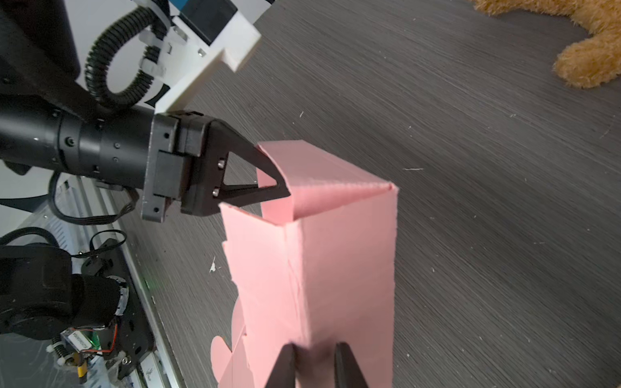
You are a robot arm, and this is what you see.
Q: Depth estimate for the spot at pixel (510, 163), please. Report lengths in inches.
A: 11.5
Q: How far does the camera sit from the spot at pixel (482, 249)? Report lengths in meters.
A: 0.273
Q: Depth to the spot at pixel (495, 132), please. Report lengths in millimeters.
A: 310
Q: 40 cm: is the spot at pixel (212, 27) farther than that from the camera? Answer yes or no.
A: no
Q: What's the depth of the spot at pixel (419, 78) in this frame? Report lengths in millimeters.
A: 370
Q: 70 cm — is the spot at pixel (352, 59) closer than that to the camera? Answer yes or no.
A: yes
